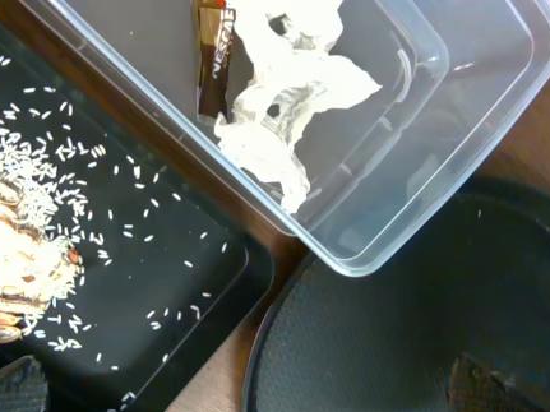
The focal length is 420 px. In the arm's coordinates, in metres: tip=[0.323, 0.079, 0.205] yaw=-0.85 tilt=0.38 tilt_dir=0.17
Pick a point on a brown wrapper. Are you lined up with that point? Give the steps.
Brown wrapper: pixel (215, 24)
Going straight down, the gripper lands at: (190, 238)
Gap right in the image ≈ 0.014 m
Gap up in the image ≈ 0.137 m
Image right, in the arm's axes = (cos(yaw), sin(yaw)) = (cos(-0.85), sin(-0.85)) = (0.660, -0.751)
Image up, in the arm's axes = (-sin(yaw), cos(yaw)) = (0.751, 0.660)
Move = gap right * image right + gap up * image up = 0.014 * (0.660, -0.751) + 0.137 * (0.751, 0.660) = (0.112, 0.080) m
Goal = tip + move = (0.323, 0.079) + (0.112, 0.080) = (0.435, 0.159) m
Distance to move = sqrt(0.112^2 + 0.080^2) = 0.138 m
Lined up (within 0.02 m)? 0.138 >= 0.02, so no
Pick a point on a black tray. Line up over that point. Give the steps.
Black tray: pixel (495, 288)
Going straight down, the gripper lands at: (190, 238)
Gap right in the image ≈ 0.270 m
Gap up in the image ≈ -0.051 m
Image right, in the arm's axes = (cos(yaw), sin(yaw)) = (cos(-0.85), sin(-0.85)) = (0.660, -0.751)
Image up, in the arm's axes = (-sin(yaw), cos(yaw)) = (0.751, 0.660)
Move = gap right * image right + gap up * image up = 0.270 * (0.660, -0.751) + (-0.051) * (0.751, 0.660) = (0.140, -0.236) m
Goal = tip + move = (0.323, 0.079) + (0.140, -0.236) = (0.463, -0.157) m
Distance to move = sqrt(0.140^2 + (-0.236)^2) = 0.274 m
Lined up to begin with (within 0.02 m)? 0.274 >= 0.02, so no
